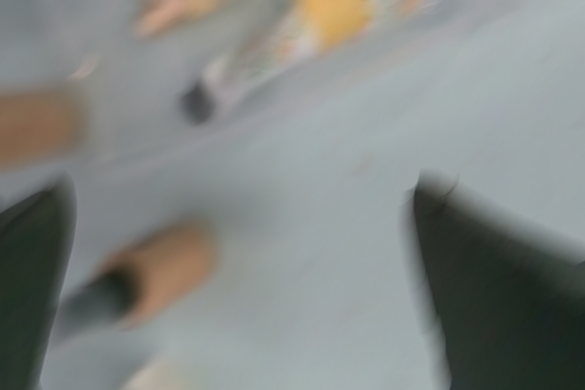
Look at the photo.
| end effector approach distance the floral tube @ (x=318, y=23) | 100mm |
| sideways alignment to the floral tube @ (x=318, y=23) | Right: 32mm |
